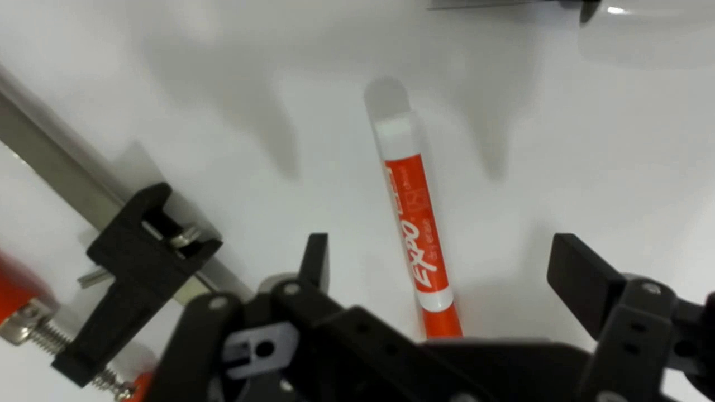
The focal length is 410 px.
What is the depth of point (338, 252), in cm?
19.9
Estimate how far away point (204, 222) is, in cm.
19.4
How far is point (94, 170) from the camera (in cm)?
18.6
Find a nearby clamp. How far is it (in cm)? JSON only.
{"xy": [148, 254], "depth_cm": 17.5}
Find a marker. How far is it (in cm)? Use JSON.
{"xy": [418, 218], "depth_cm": 17.8}
